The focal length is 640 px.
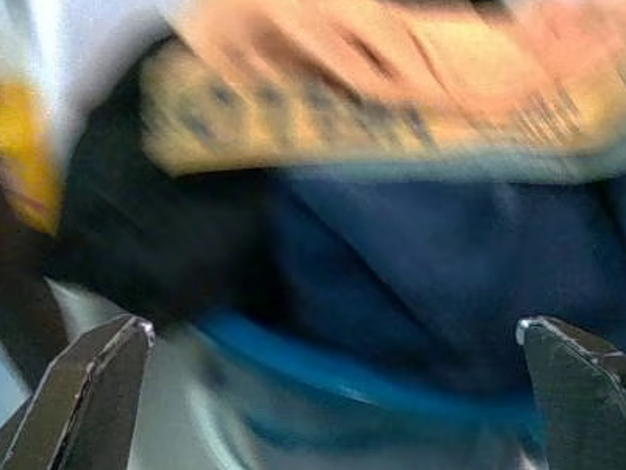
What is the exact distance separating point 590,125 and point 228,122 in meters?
0.120

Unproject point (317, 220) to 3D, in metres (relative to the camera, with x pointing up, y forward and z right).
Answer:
(0.004, 0.196, 0.001)

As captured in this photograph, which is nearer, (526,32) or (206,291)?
(206,291)

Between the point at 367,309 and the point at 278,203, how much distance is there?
0.047 m

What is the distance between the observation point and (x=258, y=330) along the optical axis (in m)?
0.212

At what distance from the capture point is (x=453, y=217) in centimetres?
18.3

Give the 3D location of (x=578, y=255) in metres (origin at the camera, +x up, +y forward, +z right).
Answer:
(-0.006, 0.179, 0.074)

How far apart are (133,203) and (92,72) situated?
20.9cm

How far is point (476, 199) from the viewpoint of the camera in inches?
7.45

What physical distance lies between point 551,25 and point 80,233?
9.01 inches

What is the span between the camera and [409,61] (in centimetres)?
25.9

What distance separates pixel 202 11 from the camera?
23.9 centimetres

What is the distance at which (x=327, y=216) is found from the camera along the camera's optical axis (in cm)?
19.2

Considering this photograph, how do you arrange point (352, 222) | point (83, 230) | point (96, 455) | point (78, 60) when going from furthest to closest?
1. point (78, 60)
2. point (83, 230)
3. point (352, 222)
4. point (96, 455)

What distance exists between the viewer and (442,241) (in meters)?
0.178

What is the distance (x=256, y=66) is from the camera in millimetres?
224

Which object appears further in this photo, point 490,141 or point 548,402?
point 490,141

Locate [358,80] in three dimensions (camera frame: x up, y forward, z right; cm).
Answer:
(5.5, 23.0, 1.6)

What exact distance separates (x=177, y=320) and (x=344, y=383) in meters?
0.062

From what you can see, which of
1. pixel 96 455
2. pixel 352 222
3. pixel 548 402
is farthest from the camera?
pixel 352 222

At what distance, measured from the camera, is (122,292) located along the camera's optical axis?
0.221 m

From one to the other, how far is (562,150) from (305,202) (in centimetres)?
8.5

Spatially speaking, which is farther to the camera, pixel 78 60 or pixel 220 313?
pixel 78 60
